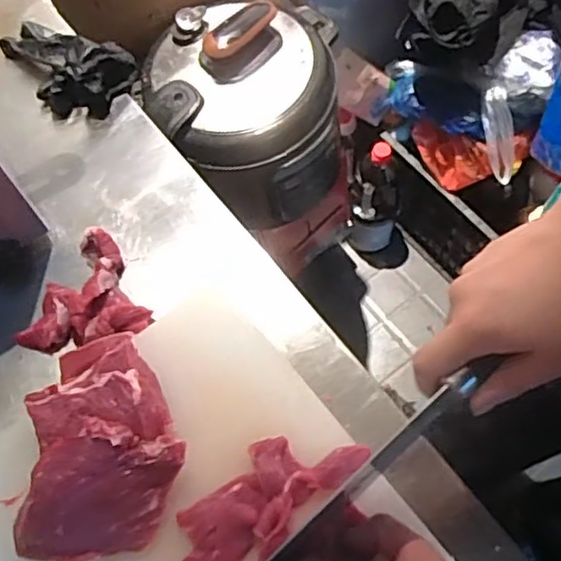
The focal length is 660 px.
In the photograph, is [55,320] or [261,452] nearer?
[261,452]

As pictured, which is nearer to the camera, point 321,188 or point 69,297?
point 69,297

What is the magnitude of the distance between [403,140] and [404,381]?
18.07 inches

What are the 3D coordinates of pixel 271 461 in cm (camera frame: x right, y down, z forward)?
(-0.7, 13.2, 49.0)

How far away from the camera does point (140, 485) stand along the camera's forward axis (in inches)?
18.56

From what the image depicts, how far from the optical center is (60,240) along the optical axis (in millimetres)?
610

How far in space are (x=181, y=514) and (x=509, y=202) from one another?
909 mm

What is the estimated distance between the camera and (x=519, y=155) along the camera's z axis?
112.3 cm

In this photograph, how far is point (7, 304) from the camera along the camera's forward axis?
2.061 feet

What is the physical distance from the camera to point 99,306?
0.56 m

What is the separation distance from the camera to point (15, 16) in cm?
73.8

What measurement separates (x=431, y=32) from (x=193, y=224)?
1.805 feet

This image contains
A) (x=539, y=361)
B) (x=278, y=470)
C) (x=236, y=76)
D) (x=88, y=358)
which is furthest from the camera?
(x=236, y=76)

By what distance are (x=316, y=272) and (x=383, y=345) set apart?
0.22 meters

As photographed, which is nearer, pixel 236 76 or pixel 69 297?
pixel 69 297

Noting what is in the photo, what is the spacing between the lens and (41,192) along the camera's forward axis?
0.63 metres

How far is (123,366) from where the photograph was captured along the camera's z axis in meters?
0.52

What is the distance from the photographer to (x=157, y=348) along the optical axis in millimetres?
552

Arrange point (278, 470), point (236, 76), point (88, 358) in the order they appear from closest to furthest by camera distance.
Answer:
point (278, 470), point (88, 358), point (236, 76)

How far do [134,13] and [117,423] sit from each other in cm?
63.8

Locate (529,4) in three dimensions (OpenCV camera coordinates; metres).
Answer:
(0.379, -0.421, 0.993)

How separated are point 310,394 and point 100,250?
0.22m

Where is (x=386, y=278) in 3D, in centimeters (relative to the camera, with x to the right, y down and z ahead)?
(22.2, -0.4, 139.3)
